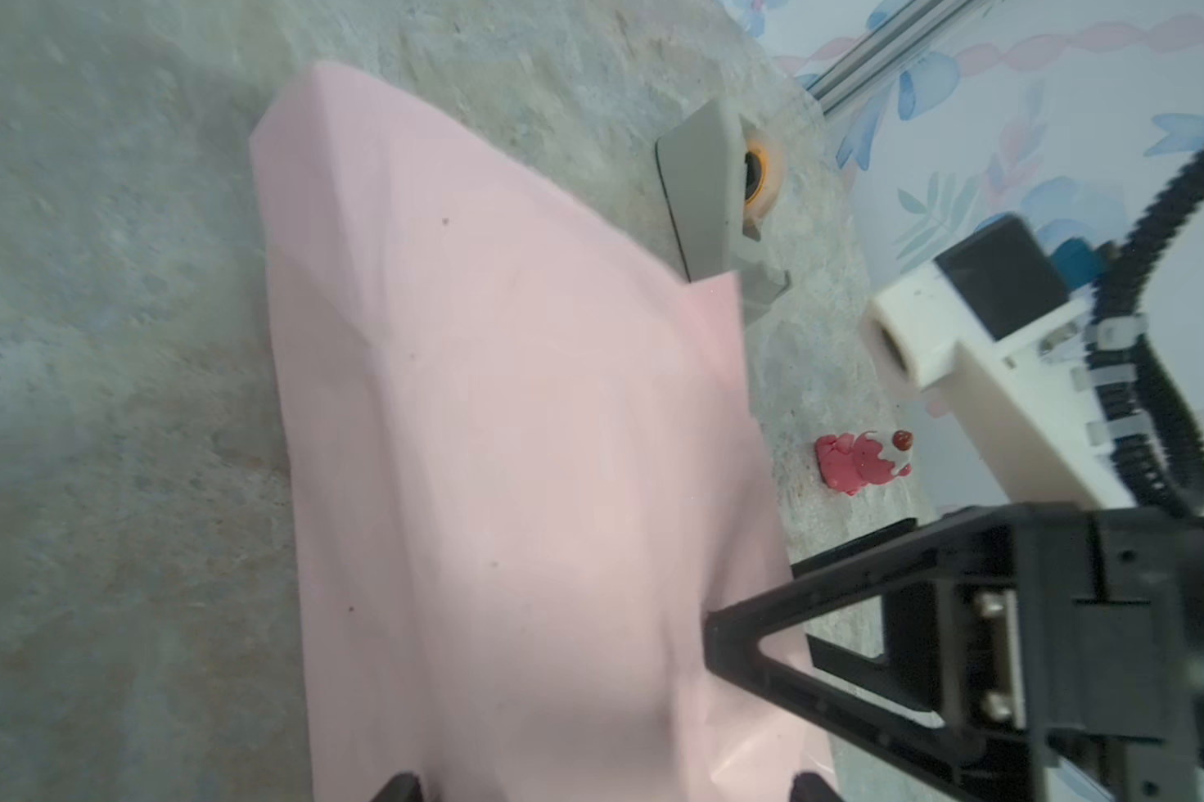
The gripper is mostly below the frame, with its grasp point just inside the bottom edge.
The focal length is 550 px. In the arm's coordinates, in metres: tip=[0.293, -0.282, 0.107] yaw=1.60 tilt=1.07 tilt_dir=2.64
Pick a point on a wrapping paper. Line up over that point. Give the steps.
Wrapping paper: at (529, 355)
Where the gripper would land: (393, 765)
Offset right in the picture ~ -0.017 m, after correcting for the viewing angle (in raw pixels, the point is right of the landing spot)
Offset up in the picture ~ 0.083 m
Picture right, in the arm's axes = (cos(yaw), sin(yaw)) = (cos(1.60), sin(1.60)) = (-0.029, 1.000)
Picture up, in the arm's axes = (-sin(yaw), cos(yaw)) = (-1.000, -0.029)
Move = offset right * picture right + offset up * picture up = -0.017 * (-0.029, 1.000) + 0.083 * (-1.000, -0.029) = (-0.083, -0.019) m
Goal = tip + move = (0.293, -0.282) + (-0.083, -0.019) = (0.210, -0.301) m
Distance to move = sqrt((-0.083)**2 + (-0.019)**2) = 0.085 m
Lined up before the move (within 0.02 m)? 0.085 >= 0.02, so no
